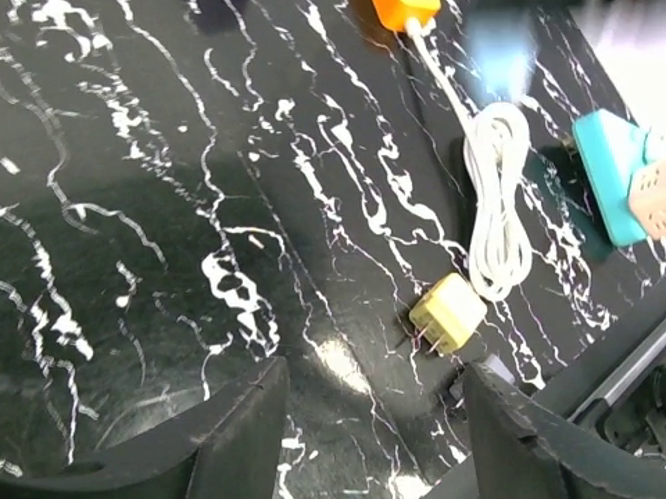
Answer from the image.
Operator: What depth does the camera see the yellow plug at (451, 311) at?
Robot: The yellow plug at (451, 311) sits about 0.382 m away.
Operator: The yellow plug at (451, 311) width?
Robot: It's about 0.051 m across.
